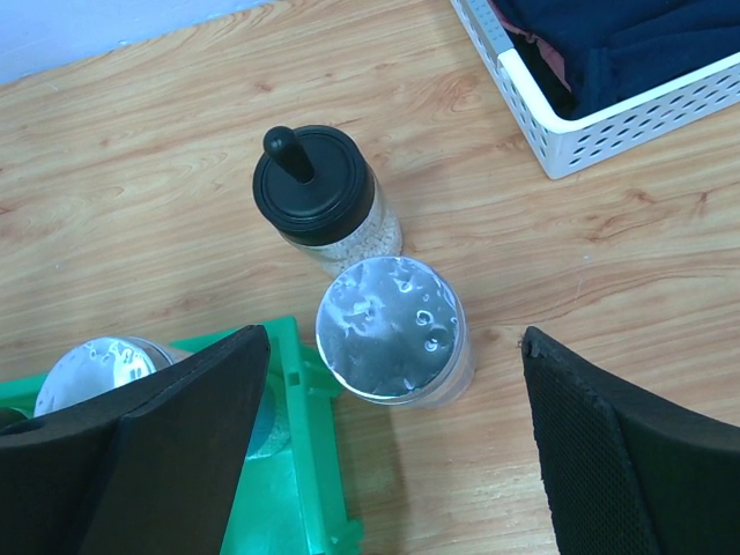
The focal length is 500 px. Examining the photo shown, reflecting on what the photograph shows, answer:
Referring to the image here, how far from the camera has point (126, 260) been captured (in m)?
0.41

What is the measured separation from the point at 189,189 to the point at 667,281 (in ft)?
1.19

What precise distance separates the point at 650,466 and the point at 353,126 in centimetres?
36.4

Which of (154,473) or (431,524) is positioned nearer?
(154,473)

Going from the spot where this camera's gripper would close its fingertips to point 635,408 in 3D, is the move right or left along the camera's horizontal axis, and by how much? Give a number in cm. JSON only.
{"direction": "right", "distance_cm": 3.9}

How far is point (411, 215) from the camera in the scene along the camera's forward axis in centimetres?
36.2

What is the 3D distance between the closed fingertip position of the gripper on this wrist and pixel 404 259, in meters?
0.05

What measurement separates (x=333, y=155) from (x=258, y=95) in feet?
0.65

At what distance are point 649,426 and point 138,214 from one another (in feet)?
1.39

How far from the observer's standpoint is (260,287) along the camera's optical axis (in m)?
0.38

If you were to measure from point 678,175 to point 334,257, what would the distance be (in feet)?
0.79

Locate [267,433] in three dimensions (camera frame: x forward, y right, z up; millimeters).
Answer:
(304, -61, -93)

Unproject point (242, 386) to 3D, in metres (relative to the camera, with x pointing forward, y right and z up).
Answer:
(0.133, -0.033, -0.029)

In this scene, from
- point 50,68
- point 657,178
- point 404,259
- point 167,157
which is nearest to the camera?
point 404,259

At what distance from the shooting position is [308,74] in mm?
417

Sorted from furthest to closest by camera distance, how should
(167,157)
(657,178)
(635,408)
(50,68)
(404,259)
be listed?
(50,68) > (167,157) > (657,178) > (404,259) > (635,408)

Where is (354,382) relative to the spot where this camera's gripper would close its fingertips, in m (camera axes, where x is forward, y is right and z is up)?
(0.038, -0.012, -0.020)

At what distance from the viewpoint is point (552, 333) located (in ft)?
1.04

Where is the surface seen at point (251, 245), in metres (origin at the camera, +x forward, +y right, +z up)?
(0.387, -0.089, 0.024)

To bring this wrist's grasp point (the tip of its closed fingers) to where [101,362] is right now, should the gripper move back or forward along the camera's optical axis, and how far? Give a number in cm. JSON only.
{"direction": "forward", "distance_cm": 6.3}

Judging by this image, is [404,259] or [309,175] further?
[309,175]

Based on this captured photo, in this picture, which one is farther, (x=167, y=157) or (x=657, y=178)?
(x=167, y=157)

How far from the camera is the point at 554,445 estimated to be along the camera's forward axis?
110mm

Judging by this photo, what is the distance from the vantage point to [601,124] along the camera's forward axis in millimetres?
270

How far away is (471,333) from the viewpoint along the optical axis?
1.081 ft

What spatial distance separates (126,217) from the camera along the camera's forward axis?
1.382 feet

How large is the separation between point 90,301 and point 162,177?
113 mm
